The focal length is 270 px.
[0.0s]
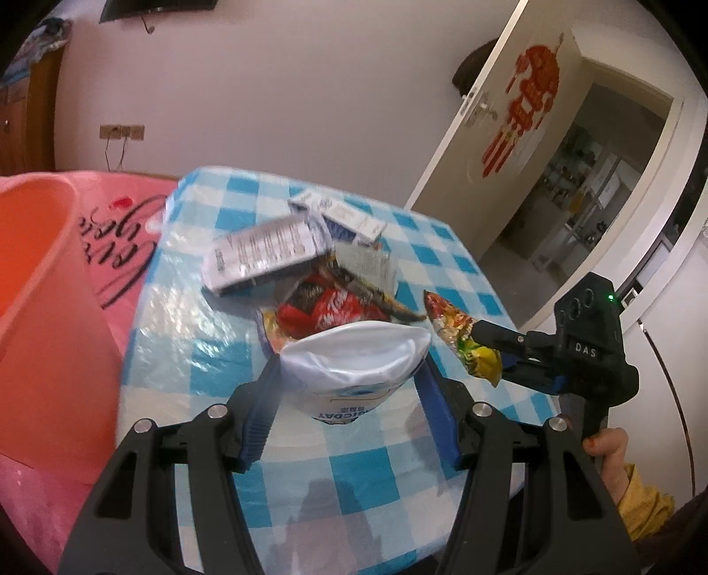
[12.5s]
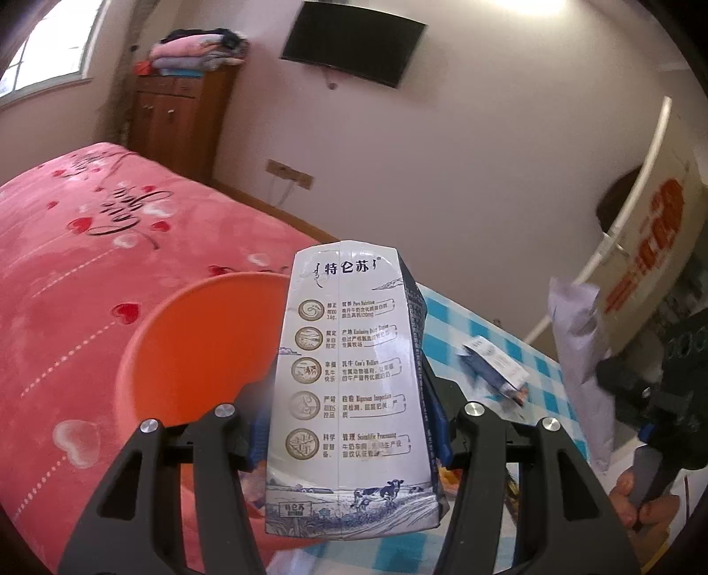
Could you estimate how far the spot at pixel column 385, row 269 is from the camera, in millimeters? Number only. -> 120
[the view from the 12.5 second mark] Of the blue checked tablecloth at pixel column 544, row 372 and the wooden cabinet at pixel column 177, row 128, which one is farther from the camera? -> wooden cabinet
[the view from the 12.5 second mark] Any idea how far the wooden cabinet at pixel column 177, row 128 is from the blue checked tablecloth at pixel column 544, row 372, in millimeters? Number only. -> 2190
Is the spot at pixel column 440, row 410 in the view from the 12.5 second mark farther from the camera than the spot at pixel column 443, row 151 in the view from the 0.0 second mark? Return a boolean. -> False
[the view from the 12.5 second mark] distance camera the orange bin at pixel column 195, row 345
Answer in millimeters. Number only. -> 203
